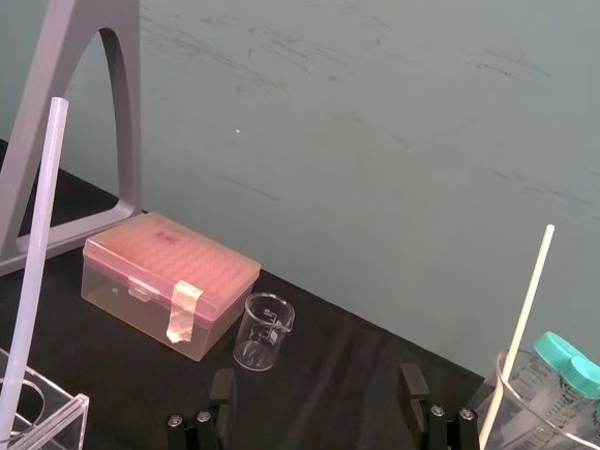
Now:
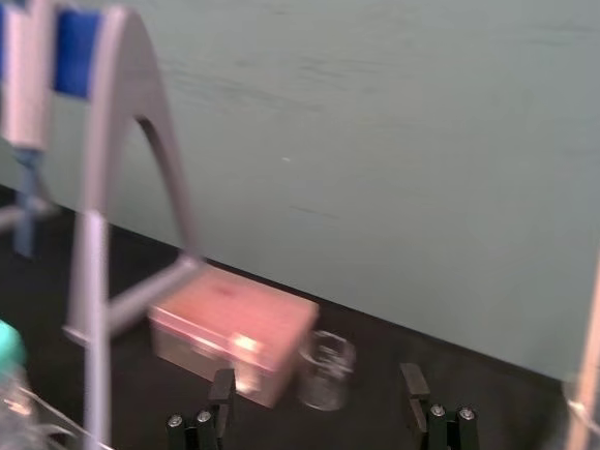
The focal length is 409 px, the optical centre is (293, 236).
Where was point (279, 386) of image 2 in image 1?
[214, 342]
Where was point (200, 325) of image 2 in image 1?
[140, 266]
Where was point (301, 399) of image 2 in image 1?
[234, 357]
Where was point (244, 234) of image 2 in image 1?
[178, 200]
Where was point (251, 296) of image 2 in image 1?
[196, 247]
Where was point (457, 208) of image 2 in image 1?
[395, 208]
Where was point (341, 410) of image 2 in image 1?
[270, 372]
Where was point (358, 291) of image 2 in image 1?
[286, 275]
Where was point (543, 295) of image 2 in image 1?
[455, 301]
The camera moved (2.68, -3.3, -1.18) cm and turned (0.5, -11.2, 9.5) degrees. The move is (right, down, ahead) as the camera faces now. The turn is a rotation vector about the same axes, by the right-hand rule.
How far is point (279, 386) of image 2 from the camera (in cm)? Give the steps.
Match in image 1: (214, 342)
Lens distortion: small
Without the rotation = (214, 342) rotated by (-0.5, 11.2, -9.5) degrees = (313, 349)
Shift in y = 349 − 386 = -37 px
Pixels from centre = 349 − 236 = 113 px
Depth = (focal length × move down − pixels from centre × move ahead) ÷ shift = (409 × (-3.3) − 113 × (-1.18)) ÷ (-37) = (-1349.7 − (-133.34)) ÷ (-37) = -1216.36 ÷ (-37) = 32.9 cm
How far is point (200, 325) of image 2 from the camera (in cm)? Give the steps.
Match in image 1: (140, 266)
Lens distortion: small
Without the rotation = (140, 266) rotated by (-0.5, 11.2, -9.5) degrees = (232, 285)
Shift in y = 285 − 325 = -40 px
Pixels from centre = 285 − 236 = 49 px
Depth = (focal length × move down − pixels from centre × move ahead) ÷ shift = (409 × (-3.3) − 49 × (-1.18)) ÷ (-40) = (-1349.7 − (-57.82)) ÷ (-40) = -1291.88 ÷ (-40) = 32.3 cm
